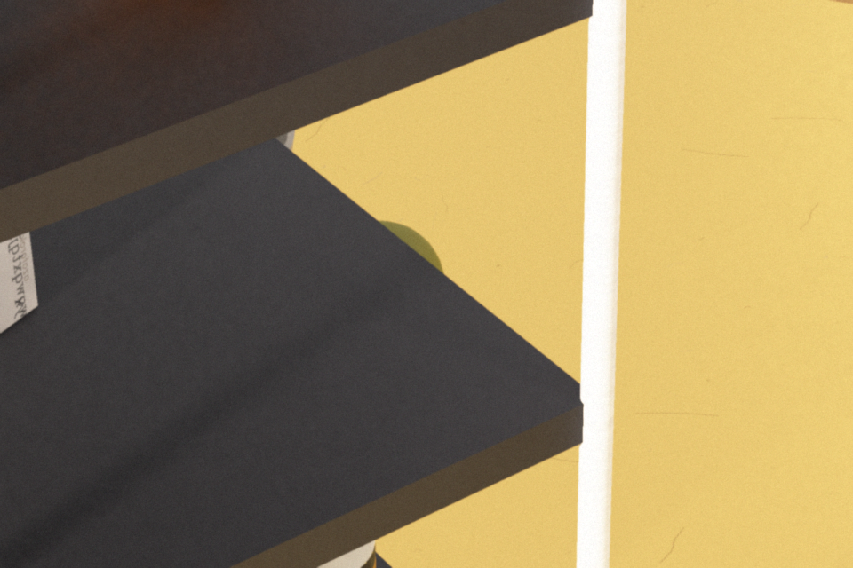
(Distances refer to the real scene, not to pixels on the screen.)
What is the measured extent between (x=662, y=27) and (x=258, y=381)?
1.924 feet

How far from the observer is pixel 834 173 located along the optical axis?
1368 mm

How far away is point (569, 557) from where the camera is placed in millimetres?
1144

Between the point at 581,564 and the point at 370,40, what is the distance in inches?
9.66

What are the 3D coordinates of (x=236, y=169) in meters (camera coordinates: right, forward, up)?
(-0.070, 1.052, 0.043)

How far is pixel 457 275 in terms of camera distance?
1304 millimetres

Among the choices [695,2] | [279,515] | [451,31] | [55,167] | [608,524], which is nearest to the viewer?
[55,167]

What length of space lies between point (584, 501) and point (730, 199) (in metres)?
0.419

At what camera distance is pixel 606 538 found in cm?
96.8

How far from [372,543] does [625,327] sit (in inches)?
11.85

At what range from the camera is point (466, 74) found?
144.6 centimetres

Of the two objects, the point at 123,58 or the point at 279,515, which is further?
the point at 279,515

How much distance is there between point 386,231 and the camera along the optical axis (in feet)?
3.338

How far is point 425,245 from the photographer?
1.239 metres

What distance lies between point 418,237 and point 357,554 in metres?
0.278

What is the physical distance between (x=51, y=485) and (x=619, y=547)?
1.040 ft

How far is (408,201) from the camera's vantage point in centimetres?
135.3

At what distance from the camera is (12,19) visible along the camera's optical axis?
0.820 meters

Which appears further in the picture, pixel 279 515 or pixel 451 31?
pixel 279 515

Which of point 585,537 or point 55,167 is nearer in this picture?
point 55,167

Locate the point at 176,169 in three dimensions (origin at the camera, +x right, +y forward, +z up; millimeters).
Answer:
(-69, 781, 32)

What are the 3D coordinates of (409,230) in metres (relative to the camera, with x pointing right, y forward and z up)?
(-0.008, 1.241, 0.023)

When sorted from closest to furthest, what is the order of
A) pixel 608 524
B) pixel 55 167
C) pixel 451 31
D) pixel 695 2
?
1. pixel 55 167
2. pixel 451 31
3. pixel 608 524
4. pixel 695 2
